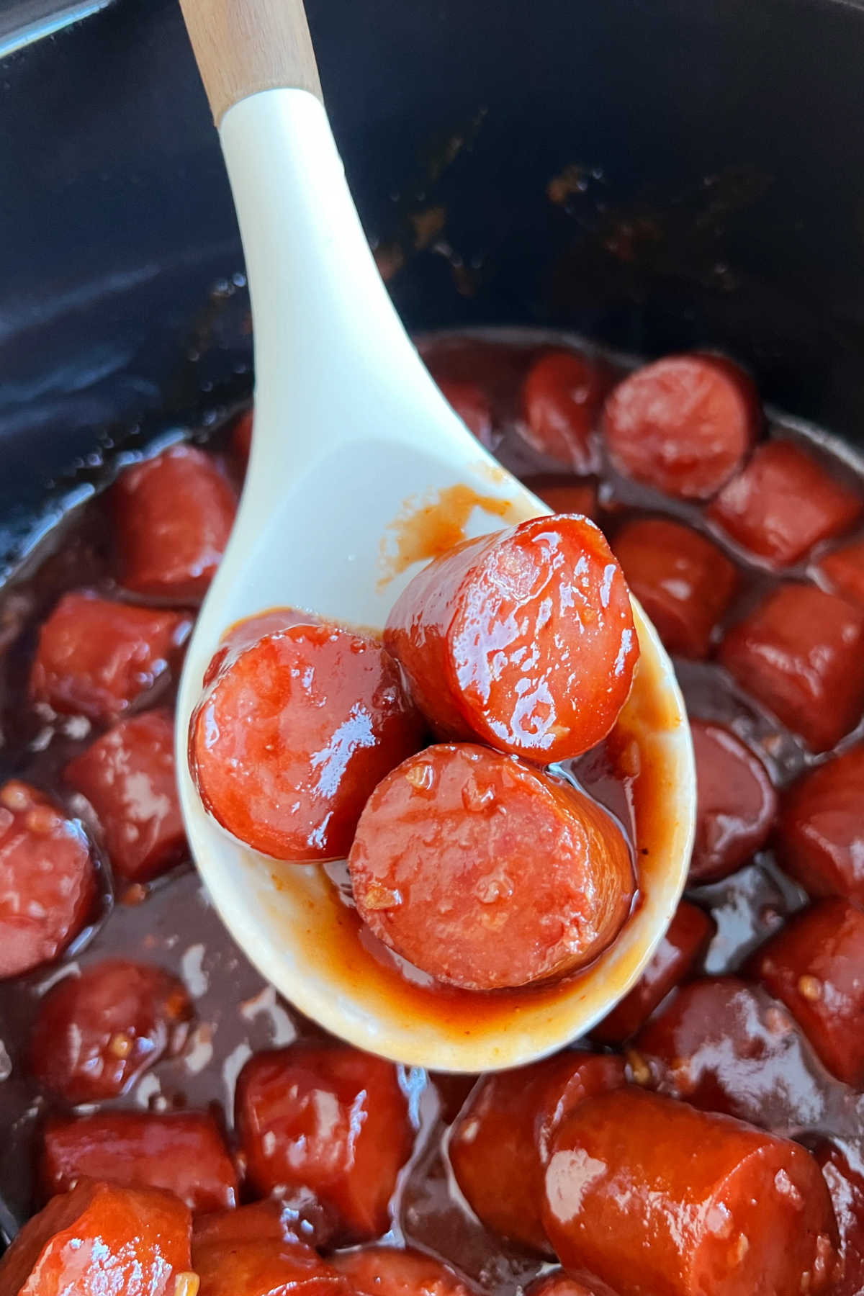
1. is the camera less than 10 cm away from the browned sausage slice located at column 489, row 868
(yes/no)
no
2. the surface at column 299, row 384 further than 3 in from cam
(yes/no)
yes
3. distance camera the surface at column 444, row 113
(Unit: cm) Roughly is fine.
23 cm
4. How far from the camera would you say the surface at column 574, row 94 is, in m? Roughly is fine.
0.22 m
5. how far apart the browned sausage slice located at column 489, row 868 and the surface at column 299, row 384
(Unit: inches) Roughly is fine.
3 in
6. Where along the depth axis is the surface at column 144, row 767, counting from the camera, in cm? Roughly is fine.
23 cm
